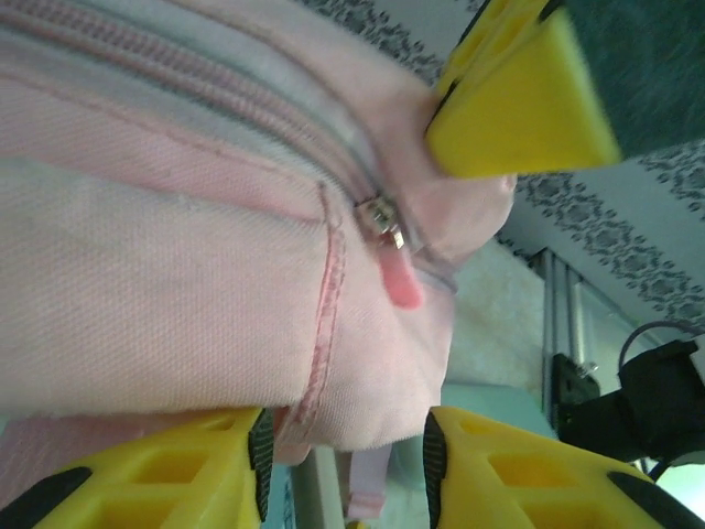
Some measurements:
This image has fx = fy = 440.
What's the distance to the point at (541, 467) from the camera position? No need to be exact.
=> The depth is 7 cm.
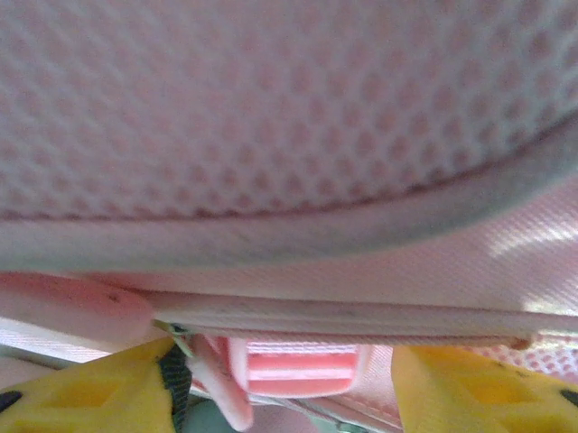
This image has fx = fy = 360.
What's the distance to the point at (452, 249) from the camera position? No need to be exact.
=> The depth is 7 cm.
